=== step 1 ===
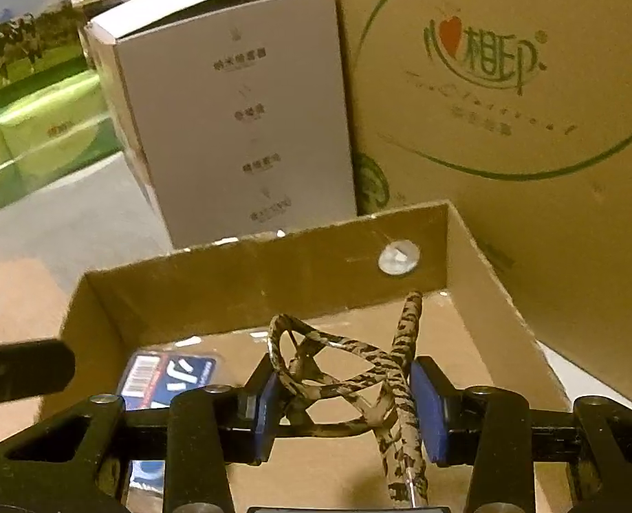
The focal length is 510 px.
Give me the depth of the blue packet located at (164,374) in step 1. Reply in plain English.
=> Close to 246 millimetres.
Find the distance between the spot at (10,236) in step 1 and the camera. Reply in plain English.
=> Depth: 449 millimetres.
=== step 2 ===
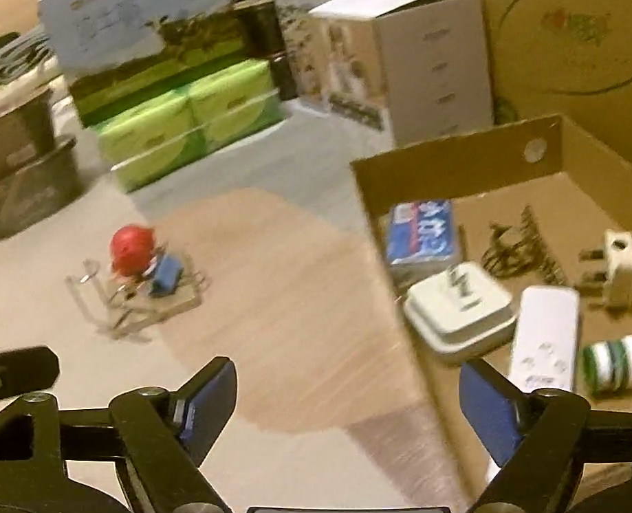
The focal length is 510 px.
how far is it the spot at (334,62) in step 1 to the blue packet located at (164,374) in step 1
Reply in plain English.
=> They're about 204 millimetres apart.
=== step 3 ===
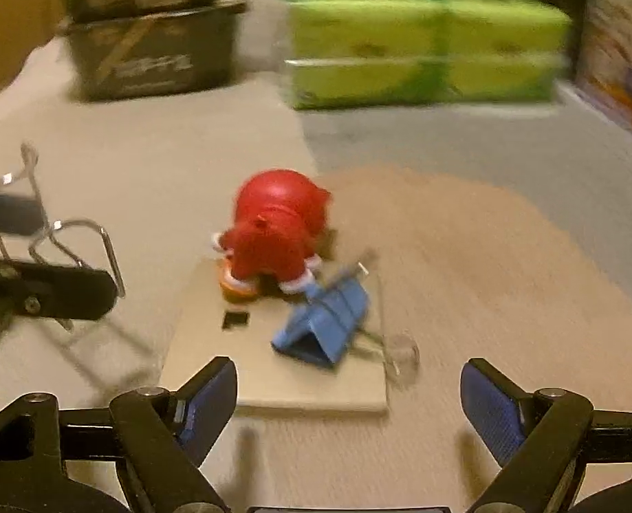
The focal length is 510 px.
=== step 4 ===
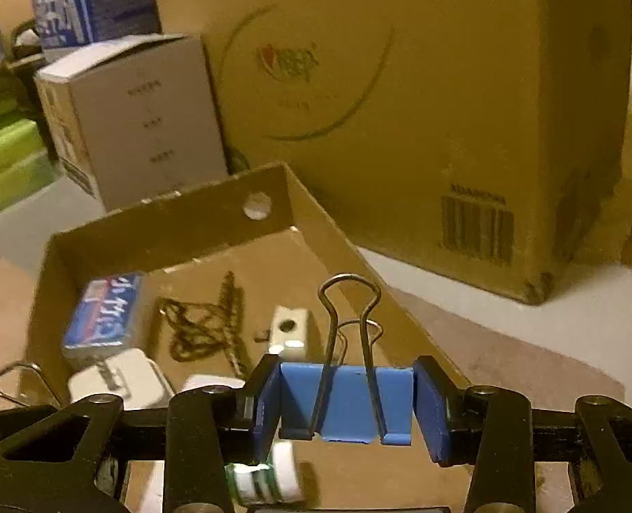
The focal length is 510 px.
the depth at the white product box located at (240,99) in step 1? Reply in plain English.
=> 280 millimetres.
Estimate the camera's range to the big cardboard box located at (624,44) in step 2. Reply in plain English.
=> Estimated at 339 millimetres.
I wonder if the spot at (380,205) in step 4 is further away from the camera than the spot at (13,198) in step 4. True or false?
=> False
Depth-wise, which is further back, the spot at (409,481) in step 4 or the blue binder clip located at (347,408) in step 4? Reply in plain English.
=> That's the spot at (409,481) in step 4.
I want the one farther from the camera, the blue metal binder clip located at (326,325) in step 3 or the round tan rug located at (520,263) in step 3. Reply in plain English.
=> I'd go with the round tan rug.
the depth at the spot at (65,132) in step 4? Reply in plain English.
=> It's 419 millimetres away.
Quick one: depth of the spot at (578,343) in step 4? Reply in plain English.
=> 294 millimetres.
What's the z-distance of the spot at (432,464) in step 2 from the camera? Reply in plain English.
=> Looks like 268 millimetres.
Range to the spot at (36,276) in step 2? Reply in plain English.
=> The depth is 551 millimetres.
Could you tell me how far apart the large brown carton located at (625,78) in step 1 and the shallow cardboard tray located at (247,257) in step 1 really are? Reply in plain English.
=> Looks like 204 millimetres.
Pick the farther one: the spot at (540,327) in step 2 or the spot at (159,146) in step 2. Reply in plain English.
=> Farther: the spot at (159,146) in step 2
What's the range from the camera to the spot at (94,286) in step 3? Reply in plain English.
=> Somewhere near 161 millimetres.
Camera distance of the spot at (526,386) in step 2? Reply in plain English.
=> 271 millimetres.
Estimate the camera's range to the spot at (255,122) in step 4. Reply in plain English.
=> Its depth is about 437 millimetres.
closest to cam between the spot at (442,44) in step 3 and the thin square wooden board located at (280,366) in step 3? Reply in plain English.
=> The thin square wooden board located at (280,366) in step 3 is closer.
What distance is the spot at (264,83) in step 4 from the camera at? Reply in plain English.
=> I'd estimate 404 millimetres.
